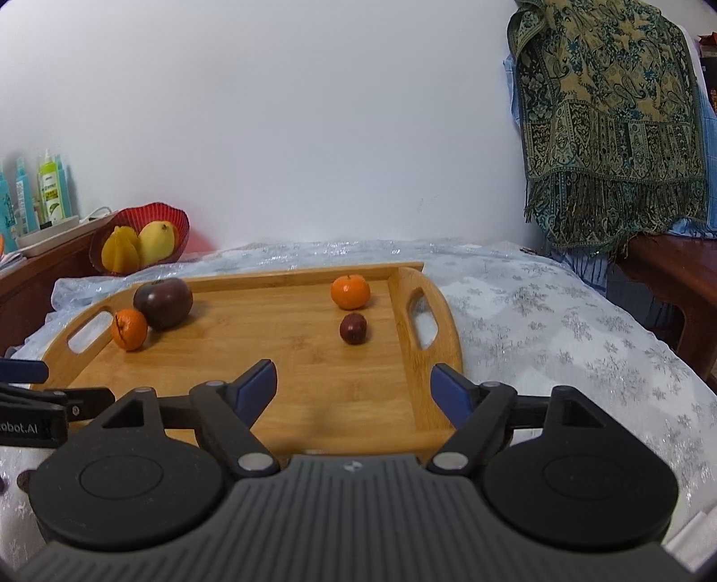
Prompt: How far is the point at (x=179, y=185) from me, looking through this camera? No need to be exact. Don't use digits.
Response: sixty-five centimetres

Prompt: closer one? the point at (x=130, y=203) / the point at (x=292, y=503)
Response: the point at (x=292, y=503)

Prompt: does the point at (x=558, y=41) exceed 19 centimetres in distance from the camera
Response: yes

Prompt: What distance is there between the point at (x=146, y=344) and the point at (x=161, y=160)? No need to be exact. Don't use digits.
Response: fifty-four centimetres

